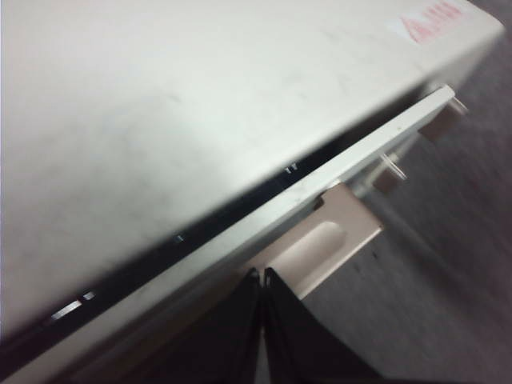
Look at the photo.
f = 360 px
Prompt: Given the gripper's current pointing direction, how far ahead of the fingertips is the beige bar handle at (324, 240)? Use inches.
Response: 0.2 in

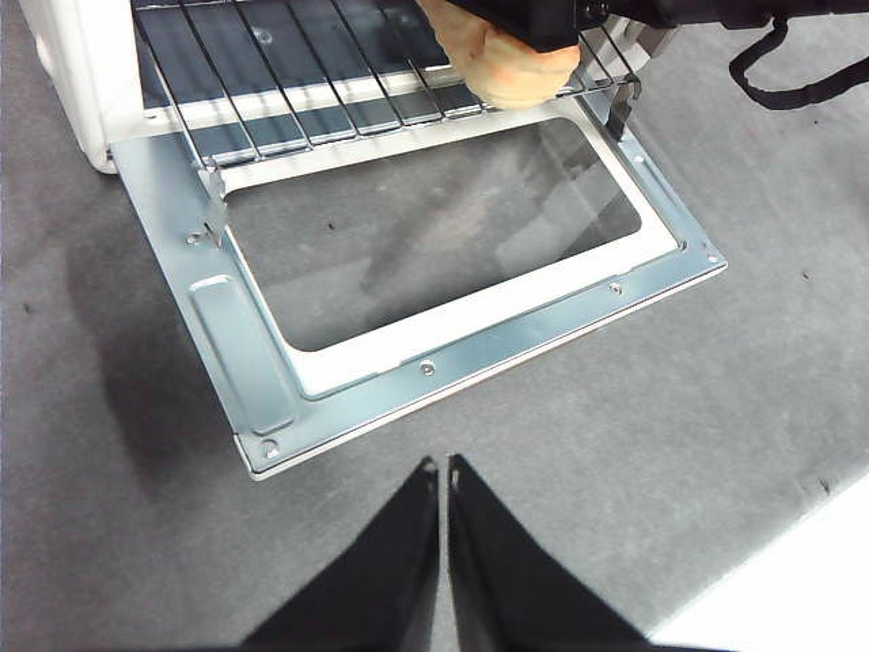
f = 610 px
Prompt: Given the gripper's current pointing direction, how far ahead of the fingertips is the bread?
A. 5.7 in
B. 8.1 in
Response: B.

